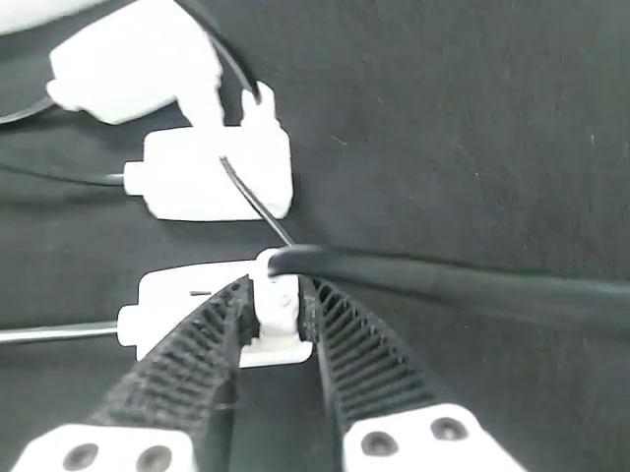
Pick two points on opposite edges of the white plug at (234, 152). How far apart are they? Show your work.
True size ≈ 5.0 cm
Edge pixels: (144, 158), (289, 149)
Size in the image = √((289 − 144)² + (158 − 149)²) = 145 px
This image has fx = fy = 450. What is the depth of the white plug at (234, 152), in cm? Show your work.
Distance = focal length × true size / size in the image = 450 × 5.0 / 145 = 15.5 cm
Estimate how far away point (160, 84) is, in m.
0.15
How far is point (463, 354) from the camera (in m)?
0.17
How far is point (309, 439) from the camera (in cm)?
15.3
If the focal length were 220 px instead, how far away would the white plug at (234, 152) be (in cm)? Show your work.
Distance = focal length × true size / size in the image = 220 × 5.0 / 145 = 7.6 cm
